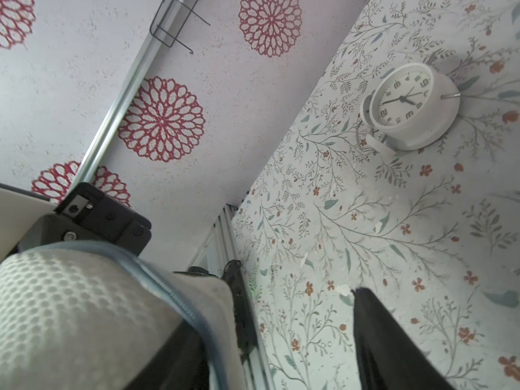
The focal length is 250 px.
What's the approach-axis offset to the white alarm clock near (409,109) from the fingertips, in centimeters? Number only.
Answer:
28.6
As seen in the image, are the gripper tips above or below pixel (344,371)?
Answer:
above
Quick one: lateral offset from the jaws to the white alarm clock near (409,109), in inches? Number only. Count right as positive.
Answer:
6.6
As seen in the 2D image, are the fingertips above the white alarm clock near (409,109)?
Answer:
no
